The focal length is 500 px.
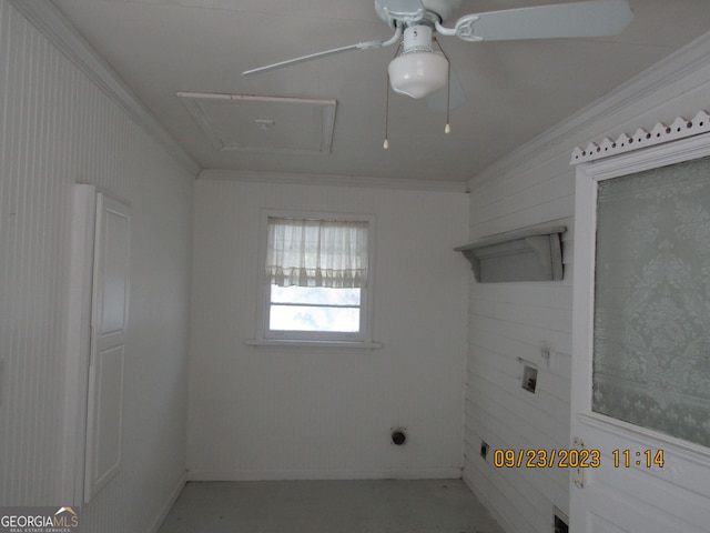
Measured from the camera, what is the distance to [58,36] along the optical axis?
5.80 ft

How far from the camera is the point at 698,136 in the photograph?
1.66 meters

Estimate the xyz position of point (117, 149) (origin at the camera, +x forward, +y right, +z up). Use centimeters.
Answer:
(242, -115, 56)

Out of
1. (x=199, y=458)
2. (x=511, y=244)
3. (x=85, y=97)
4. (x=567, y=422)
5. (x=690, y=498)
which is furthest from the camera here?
(x=199, y=458)

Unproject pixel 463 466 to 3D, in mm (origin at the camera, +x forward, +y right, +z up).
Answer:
(4191, 903, -1672)

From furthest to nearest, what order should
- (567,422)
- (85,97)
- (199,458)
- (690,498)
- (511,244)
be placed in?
(199,458), (511,244), (567,422), (85,97), (690,498)

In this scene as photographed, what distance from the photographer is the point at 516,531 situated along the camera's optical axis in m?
3.16

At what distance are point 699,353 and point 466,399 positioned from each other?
2.68m

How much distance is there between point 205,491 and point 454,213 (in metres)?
2.98

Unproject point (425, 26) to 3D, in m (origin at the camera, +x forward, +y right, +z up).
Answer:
(1.45, 0.20, 0.69)

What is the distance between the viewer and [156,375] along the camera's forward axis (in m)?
3.13

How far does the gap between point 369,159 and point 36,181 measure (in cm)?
226

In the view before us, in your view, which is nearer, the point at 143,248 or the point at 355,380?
the point at 143,248

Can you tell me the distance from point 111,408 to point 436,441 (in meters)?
2.73

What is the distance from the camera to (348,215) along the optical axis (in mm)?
4191

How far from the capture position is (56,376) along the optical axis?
6.12 feet

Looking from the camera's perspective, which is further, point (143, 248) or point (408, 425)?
point (408, 425)

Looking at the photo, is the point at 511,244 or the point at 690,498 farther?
the point at 511,244

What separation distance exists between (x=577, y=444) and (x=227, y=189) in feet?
10.3

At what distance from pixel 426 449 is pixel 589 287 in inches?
102

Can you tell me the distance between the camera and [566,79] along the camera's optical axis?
7.00 ft

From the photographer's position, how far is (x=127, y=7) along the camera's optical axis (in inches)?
65.8

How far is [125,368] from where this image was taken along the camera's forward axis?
2.55 m
